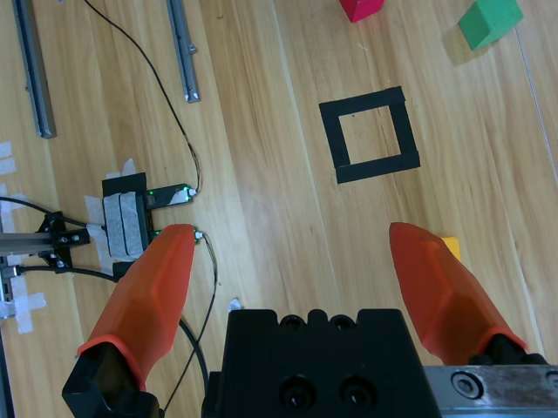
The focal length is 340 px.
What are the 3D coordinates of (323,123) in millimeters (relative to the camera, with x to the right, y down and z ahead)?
(55, -114, 417)

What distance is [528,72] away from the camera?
0.41 metres

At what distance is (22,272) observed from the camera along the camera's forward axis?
418 mm

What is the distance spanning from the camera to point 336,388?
0.07m

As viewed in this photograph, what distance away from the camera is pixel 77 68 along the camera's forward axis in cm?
43.0

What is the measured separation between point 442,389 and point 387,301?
0.35 m

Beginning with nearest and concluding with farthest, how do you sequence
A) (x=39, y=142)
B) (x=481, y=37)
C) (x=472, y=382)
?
1. (x=472, y=382)
2. (x=481, y=37)
3. (x=39, y=142)

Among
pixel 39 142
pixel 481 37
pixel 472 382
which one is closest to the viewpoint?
pixel 472 382

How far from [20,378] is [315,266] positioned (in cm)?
38.5

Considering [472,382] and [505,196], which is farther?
[505,196]

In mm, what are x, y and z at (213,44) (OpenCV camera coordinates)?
(-82, -215, 426)

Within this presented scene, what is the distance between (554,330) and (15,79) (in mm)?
728

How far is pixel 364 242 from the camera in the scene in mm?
409

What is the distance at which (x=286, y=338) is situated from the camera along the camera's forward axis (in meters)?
0.08

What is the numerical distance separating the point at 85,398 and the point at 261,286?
340mm

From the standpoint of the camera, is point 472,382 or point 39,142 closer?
point 472,382

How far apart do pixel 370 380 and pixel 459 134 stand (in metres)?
0.42

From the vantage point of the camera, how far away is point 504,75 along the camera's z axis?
41.2 cm

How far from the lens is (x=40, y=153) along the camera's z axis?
1.398 feet

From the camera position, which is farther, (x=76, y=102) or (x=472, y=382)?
(x=76, y=102)

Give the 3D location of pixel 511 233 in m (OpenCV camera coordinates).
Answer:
(0.277, 0.021, 0.403)

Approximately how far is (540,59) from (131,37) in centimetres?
50.7

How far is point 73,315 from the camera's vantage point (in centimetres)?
41.4
